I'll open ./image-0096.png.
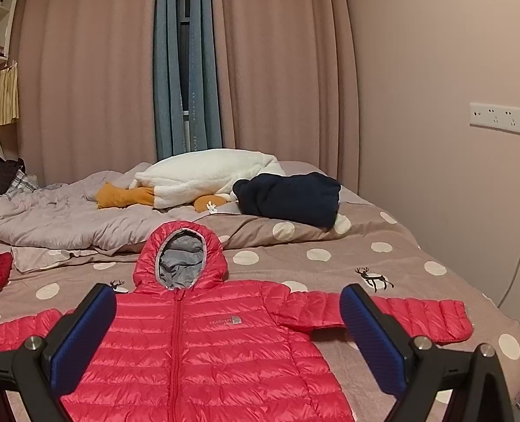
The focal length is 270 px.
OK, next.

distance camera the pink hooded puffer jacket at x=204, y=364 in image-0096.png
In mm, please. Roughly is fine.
319 millimetres
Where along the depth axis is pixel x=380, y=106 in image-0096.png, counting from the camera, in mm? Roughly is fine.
1264 millimetres
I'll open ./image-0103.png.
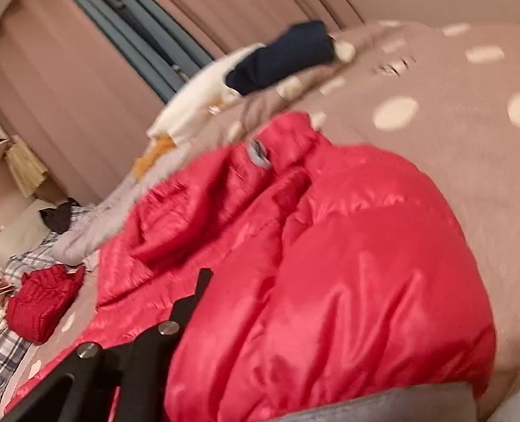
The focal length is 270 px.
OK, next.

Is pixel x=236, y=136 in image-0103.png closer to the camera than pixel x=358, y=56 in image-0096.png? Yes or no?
yes
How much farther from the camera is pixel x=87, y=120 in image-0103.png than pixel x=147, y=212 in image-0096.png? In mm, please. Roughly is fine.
547 millimetres
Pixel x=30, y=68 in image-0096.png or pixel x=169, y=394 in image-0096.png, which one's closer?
pixel x=169, y=394 in image-0096.png
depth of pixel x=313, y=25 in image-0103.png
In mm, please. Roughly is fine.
590 millimetres
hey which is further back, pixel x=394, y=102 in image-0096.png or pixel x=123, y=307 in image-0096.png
pixel x=394, y=102 in image-0096.png
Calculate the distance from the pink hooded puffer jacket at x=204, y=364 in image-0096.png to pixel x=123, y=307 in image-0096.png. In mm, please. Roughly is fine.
210 millimetres
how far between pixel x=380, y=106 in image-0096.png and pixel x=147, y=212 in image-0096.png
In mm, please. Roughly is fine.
1268 millimetres
